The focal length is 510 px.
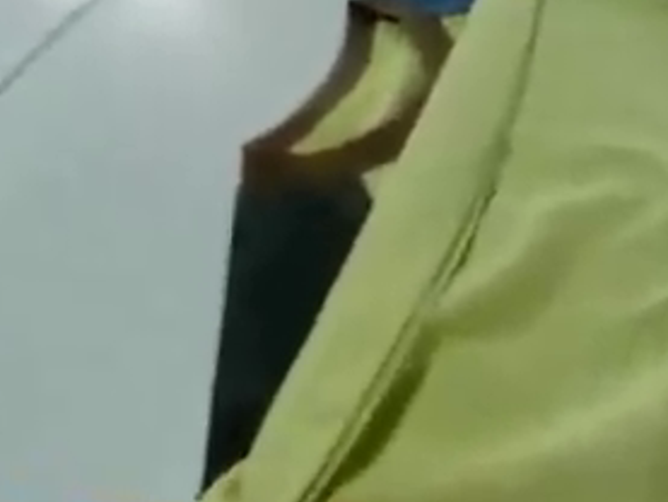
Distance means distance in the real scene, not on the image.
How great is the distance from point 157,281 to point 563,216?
15.4 cm

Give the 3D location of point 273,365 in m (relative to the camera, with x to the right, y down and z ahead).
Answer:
(-0.019, 0.036, 0.158)

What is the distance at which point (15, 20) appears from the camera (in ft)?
1.61

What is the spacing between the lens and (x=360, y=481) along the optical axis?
0.419 ft

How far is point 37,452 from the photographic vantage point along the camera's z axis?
6.28 inches

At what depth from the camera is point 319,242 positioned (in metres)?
0.18

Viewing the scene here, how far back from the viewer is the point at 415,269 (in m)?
0.16

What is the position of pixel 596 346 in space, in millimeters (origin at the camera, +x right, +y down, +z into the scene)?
(81, 26, 139)

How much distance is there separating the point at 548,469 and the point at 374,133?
0.14 metres

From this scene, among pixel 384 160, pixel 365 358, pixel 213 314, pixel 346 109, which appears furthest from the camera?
pixel 346 109

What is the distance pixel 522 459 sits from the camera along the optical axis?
4.86 inches

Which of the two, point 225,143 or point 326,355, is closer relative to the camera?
point 326,355

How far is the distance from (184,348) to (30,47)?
403 millimetres

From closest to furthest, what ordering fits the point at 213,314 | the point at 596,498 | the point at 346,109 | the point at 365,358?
the point at 596,498 < the point at 365,358 < the point at 213,314 < the point at 346,109

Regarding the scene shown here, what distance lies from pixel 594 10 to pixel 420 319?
21.4 cm

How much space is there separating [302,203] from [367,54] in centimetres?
10.0

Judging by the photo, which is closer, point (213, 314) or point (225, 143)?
point (213, 314)

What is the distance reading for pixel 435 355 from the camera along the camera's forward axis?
14.5 cm

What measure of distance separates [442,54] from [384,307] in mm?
143

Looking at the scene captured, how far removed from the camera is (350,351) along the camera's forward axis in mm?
147

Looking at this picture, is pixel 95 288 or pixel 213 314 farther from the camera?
pixel 95 288

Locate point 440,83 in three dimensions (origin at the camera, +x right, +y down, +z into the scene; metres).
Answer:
(0.048, -0.073, 0.213)

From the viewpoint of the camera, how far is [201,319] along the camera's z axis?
17.9cm
